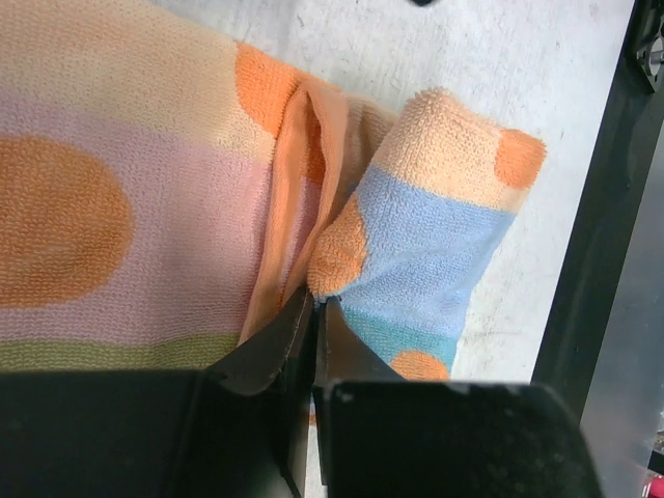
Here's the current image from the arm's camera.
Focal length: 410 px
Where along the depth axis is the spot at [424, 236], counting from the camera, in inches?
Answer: Roughly 5.2 in.
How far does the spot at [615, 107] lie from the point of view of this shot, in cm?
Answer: 32.4 cm from the camera.
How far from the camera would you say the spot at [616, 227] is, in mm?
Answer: Depth: 372 mm.
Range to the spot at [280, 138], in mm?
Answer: The camera is 139 mm from the spot at [280, 138].
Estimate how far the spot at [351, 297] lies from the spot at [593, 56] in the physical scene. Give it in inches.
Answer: ~10.9 in
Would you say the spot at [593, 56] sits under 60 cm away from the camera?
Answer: Yes.
